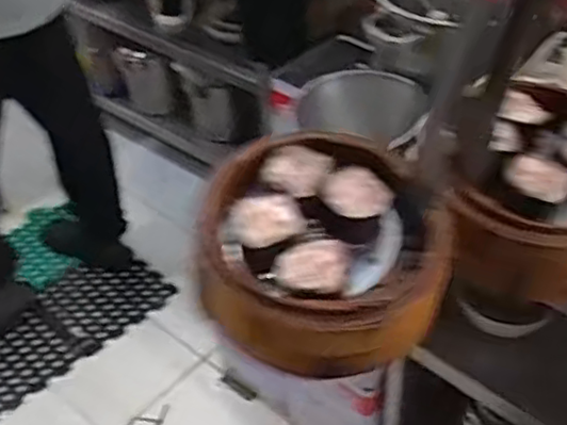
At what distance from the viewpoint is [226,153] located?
236.8 cm

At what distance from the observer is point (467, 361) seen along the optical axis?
1.129 meters

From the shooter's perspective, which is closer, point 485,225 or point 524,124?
point 485,225

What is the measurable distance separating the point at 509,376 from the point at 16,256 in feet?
5.044

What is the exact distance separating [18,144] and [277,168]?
67.93 inches

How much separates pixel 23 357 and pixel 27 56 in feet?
2.568

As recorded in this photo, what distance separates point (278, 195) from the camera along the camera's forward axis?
0.406 meters

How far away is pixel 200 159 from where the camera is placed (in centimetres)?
241.4

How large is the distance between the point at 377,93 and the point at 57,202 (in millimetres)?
1244

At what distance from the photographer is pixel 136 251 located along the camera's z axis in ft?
7.010

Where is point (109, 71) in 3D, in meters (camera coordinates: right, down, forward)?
(-0.566, -0.456, 2.372)

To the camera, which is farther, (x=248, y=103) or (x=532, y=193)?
(x=248, y=103)

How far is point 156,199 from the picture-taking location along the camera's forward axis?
220.2 centimetres

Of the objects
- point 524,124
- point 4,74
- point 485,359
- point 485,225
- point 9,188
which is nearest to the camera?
point 485,225

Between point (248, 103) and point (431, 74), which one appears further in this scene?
point (248, 103)

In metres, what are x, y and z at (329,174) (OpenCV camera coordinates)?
(0.028, -0.022, 0.417)

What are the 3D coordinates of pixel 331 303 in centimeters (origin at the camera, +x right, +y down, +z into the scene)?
(2.5, 4.6, 35.5)

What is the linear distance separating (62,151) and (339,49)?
86.8 centimetres

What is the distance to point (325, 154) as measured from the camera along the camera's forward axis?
425 millimetres

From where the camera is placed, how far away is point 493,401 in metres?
1.125

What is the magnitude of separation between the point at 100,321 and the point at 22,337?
0.209 meters

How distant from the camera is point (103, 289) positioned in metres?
2.064

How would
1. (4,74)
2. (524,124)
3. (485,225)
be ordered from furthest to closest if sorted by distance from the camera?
(4,74)
(524,124)
(485,225)
